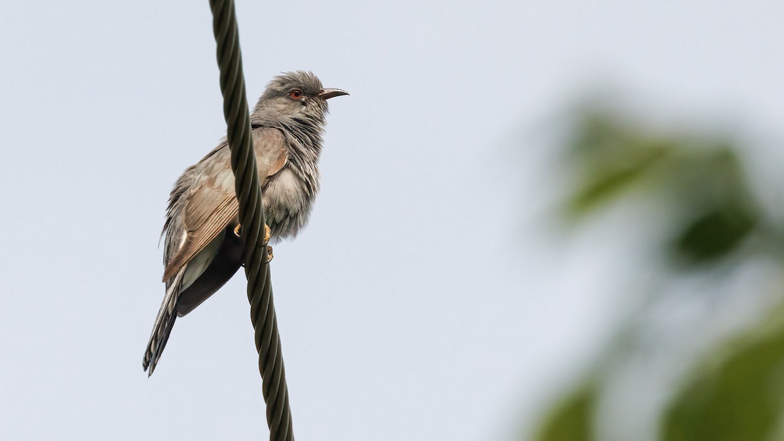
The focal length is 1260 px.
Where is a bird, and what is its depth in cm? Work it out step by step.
Position in the image: (217, 202)
Edges: (142, 365), (321, 82)
Size in the image = √((321 − 142)² + (365 − 82)²) = 335 px
Real size ≈ 20.5 cm
Depth = focal length × real size ÷ size in the image = 1260 × 20.5 ÷ 335 = 77.1 cm
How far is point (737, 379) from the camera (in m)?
0.36
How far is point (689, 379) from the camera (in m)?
0.37
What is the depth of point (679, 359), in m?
0.37
